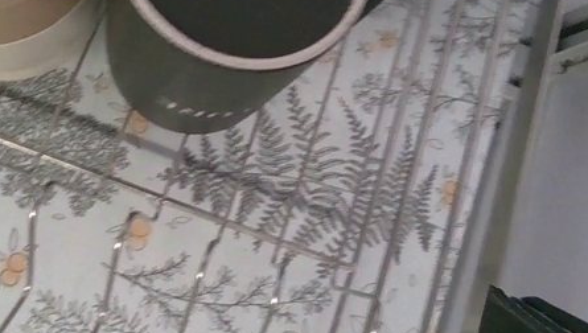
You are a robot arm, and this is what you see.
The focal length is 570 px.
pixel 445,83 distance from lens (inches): 13.6
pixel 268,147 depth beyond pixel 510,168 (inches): 3.2
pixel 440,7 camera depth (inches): 13.8
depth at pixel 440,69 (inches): 13.6
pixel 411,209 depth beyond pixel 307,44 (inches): 6.4
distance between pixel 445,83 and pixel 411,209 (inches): 3.1
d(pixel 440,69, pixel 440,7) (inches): 1.6
